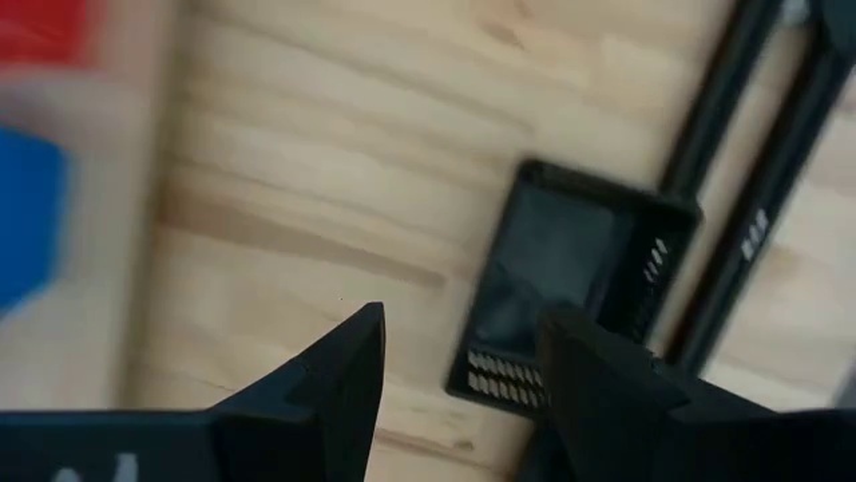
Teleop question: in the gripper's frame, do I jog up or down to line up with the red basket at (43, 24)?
up

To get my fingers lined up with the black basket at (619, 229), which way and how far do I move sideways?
right 0.125m

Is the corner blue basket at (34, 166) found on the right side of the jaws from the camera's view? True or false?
false

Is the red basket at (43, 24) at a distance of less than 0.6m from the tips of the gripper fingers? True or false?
true

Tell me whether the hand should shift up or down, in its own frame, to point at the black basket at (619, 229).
down

